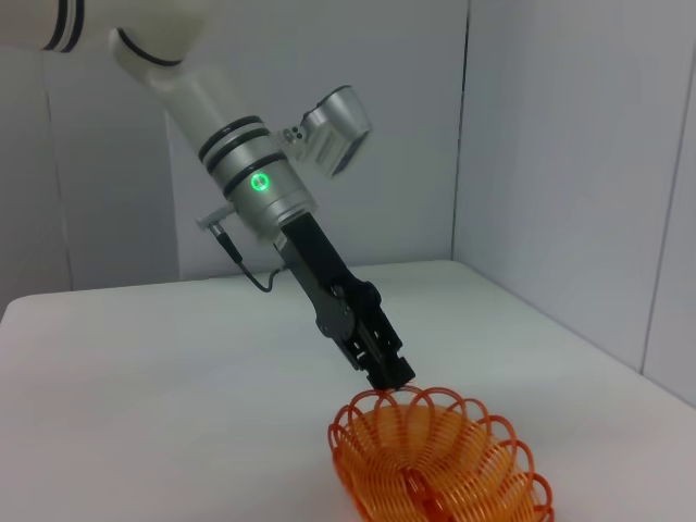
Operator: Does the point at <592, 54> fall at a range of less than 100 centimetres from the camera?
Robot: yes
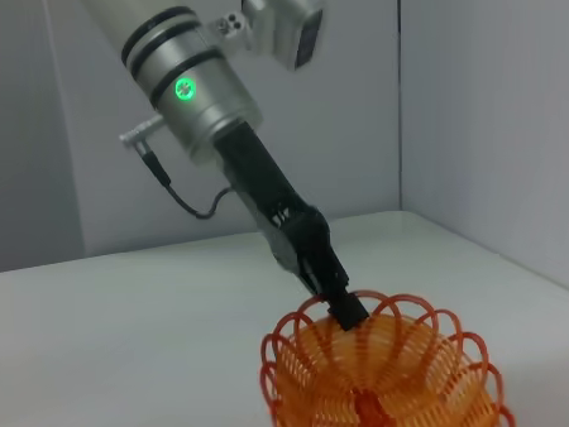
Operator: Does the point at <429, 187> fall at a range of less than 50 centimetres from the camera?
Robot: no
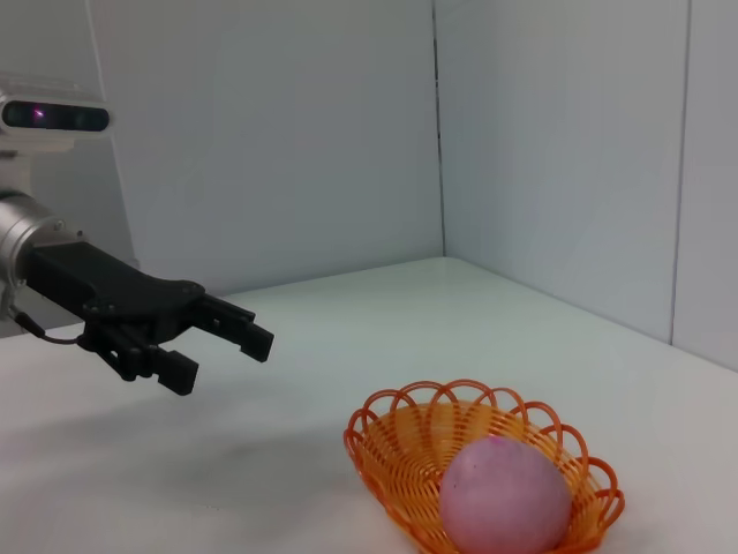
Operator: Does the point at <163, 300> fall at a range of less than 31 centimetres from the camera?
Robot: no
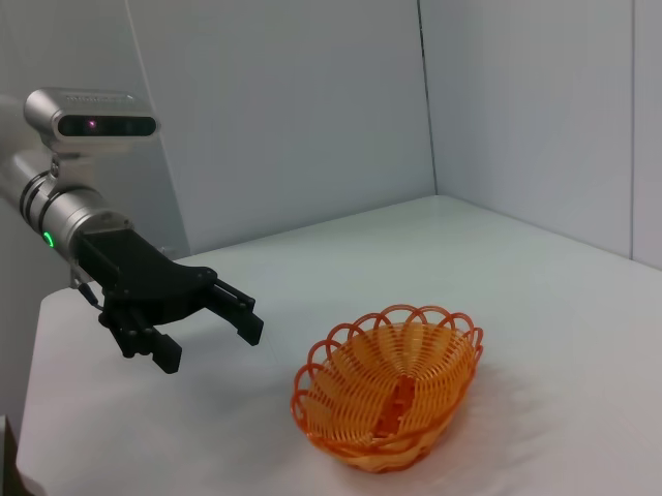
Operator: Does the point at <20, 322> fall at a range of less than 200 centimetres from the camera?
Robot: yes
